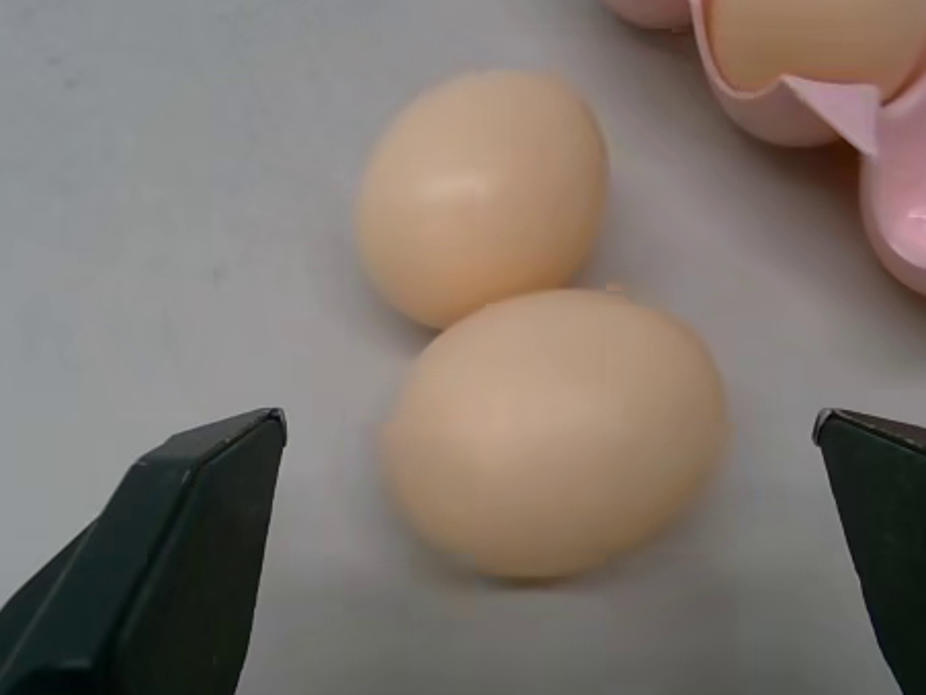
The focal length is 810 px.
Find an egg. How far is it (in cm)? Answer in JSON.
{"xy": [554, 431], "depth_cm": 9.6}
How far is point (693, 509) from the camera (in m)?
0.12
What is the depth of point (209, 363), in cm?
13.4
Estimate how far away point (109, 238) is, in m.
0.15
